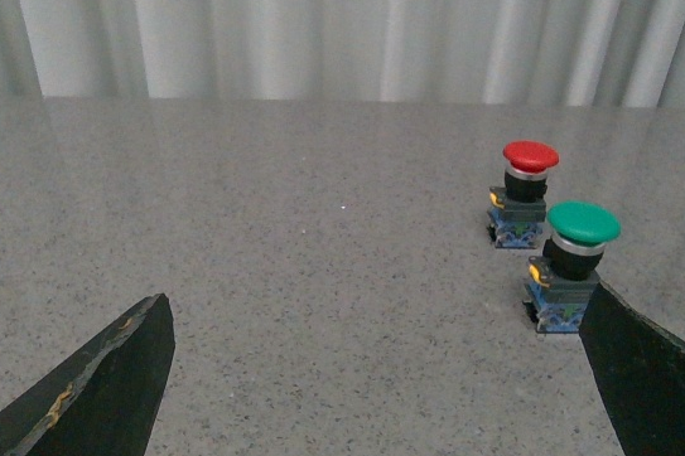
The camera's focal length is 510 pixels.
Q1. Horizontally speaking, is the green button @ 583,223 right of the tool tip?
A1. Yes

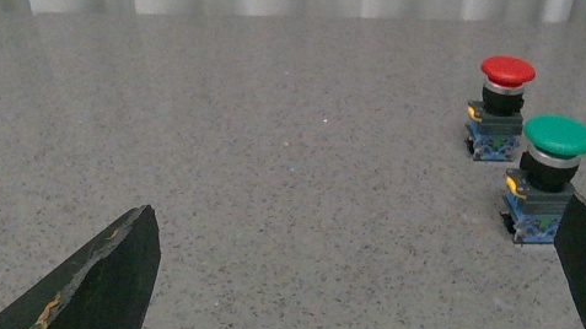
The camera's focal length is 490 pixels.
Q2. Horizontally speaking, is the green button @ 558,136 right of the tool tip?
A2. Yes

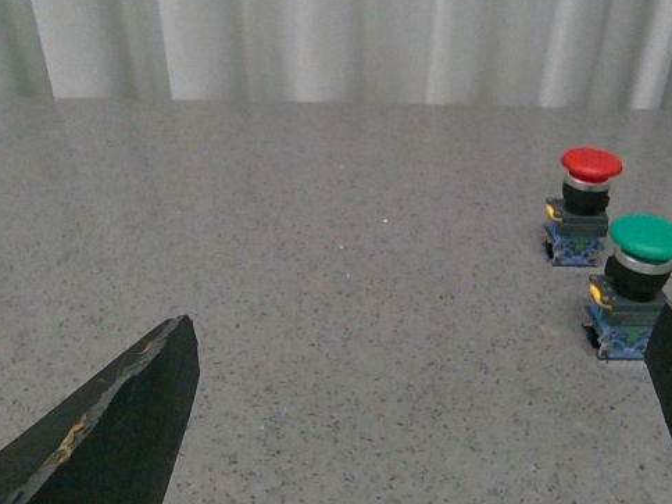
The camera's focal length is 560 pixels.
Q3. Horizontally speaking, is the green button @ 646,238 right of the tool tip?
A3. Yes

